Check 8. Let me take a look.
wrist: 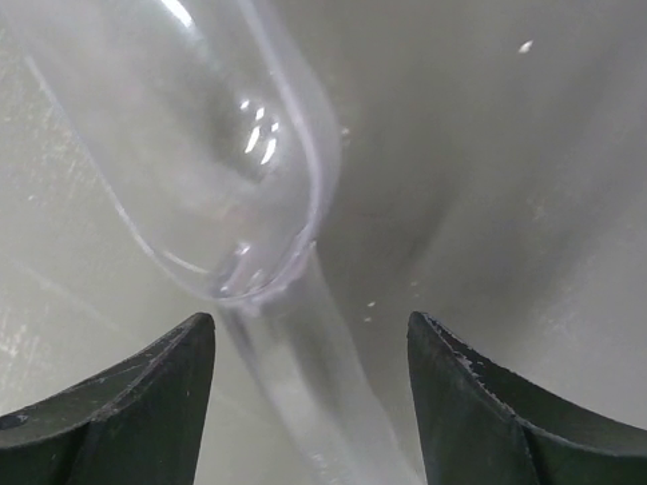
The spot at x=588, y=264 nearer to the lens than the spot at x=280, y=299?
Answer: yes
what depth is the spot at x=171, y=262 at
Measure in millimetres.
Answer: 173
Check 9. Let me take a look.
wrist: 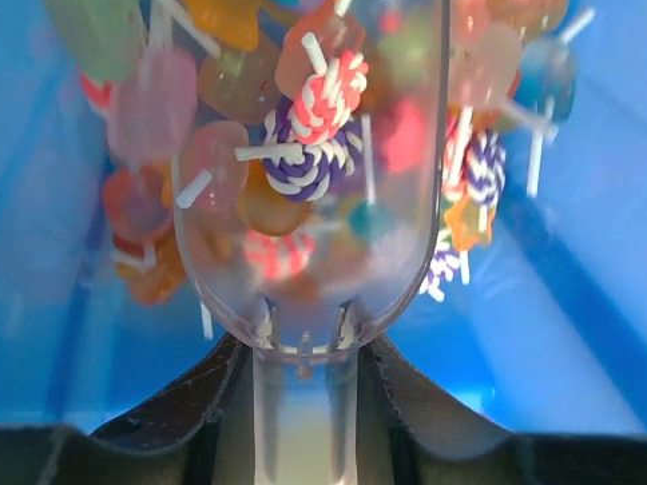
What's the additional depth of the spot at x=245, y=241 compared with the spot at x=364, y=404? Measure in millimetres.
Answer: 21
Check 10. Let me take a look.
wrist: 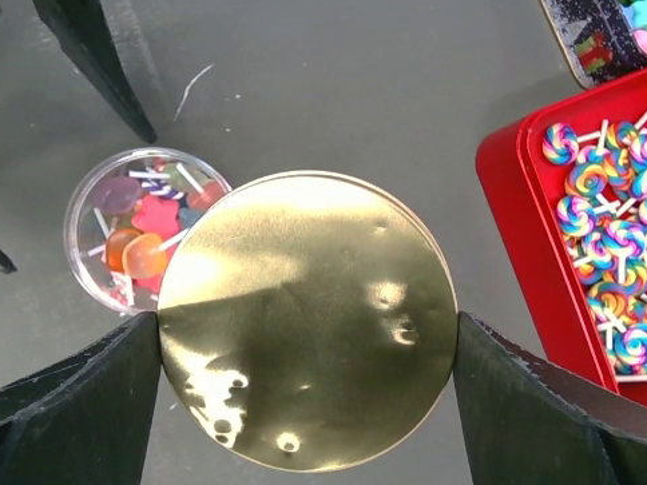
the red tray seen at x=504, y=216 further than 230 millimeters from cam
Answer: yes
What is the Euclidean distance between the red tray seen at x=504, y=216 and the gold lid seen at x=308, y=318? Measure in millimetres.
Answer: 220
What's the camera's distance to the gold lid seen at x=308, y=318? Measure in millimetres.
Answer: 140
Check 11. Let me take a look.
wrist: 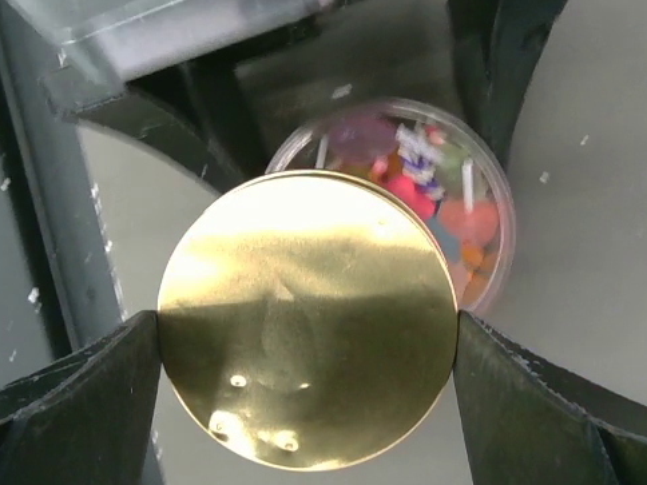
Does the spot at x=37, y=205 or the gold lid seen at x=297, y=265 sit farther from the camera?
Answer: spot at x=37, y=205
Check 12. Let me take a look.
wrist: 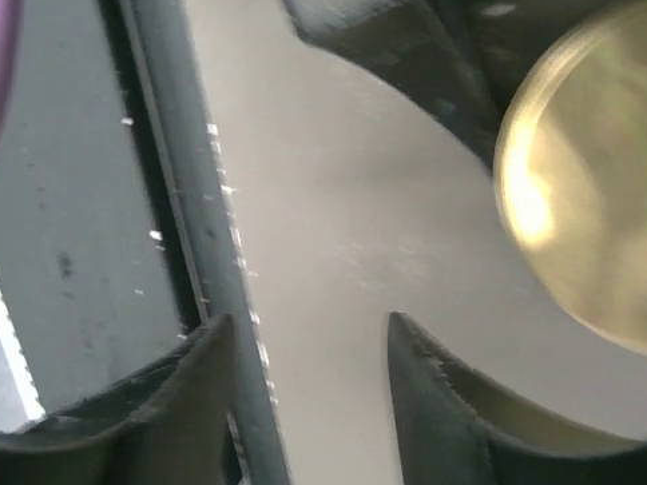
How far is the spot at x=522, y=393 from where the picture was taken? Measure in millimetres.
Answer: 206
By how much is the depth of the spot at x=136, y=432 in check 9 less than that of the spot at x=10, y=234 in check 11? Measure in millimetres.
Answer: 172
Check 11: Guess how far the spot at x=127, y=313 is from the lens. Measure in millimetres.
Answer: 243
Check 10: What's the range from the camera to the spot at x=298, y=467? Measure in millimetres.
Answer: 145
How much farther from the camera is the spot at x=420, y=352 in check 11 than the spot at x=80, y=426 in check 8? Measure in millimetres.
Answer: 69
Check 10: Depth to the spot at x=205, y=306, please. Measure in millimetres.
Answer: 140
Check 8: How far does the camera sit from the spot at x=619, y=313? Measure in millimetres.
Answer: 148
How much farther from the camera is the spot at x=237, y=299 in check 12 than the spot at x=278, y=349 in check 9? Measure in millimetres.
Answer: 132
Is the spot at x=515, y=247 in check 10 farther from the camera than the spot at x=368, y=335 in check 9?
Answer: yes
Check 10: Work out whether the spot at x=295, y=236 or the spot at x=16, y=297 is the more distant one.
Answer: spot at x=16, y=297
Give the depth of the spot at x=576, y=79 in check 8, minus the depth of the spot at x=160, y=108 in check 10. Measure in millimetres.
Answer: -176
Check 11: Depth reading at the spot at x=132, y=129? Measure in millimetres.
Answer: 142
